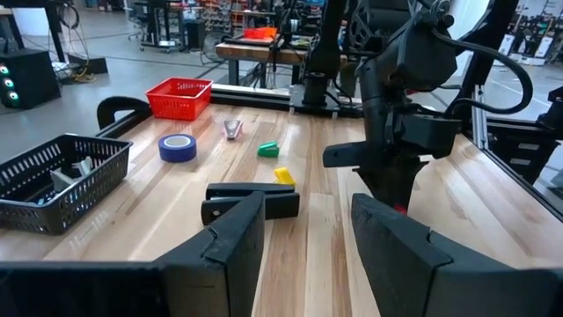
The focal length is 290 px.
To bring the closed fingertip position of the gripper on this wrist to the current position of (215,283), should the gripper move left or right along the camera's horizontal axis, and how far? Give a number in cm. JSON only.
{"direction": "left", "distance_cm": 2.3}

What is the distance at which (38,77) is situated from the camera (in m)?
2.808

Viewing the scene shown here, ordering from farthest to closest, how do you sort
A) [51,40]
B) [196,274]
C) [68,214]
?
[51,40], [68,214], [196,274]

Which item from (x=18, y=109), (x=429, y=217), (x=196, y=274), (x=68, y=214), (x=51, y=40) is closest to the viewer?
(x=196, y=274)

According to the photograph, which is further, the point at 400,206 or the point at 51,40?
the point at 51,40

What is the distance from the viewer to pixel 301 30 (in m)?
1.676

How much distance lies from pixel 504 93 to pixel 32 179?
15.100 feet

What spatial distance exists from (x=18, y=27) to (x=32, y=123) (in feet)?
6.944

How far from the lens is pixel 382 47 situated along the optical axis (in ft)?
1.101

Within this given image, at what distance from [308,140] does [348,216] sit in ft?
0.786

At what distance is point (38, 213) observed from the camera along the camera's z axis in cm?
29.5

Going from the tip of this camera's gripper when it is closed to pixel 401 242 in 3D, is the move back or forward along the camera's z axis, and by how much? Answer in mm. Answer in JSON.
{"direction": "back", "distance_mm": 40}

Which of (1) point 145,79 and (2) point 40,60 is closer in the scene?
(2) point 40,60

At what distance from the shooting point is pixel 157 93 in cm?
64.6

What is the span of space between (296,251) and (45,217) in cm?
27.2

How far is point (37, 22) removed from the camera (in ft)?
11.760

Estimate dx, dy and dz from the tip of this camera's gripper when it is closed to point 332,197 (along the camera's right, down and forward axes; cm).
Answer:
(6.2, 3.5, 31.1)

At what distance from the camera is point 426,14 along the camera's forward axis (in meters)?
0.286

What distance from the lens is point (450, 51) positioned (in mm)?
293

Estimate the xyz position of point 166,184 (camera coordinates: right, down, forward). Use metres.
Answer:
(-0.172, 0.035, 0.419)

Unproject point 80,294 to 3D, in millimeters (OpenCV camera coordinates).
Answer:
(-25, 17, 35)

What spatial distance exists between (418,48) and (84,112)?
3.219m

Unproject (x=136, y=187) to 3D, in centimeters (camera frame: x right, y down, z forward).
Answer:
(-21.0, 3.7, 40.7)

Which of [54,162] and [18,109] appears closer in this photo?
[54,162]

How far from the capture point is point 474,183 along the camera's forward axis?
1.584 ft

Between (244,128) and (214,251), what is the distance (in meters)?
0.574

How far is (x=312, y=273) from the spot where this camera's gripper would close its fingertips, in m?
0.214
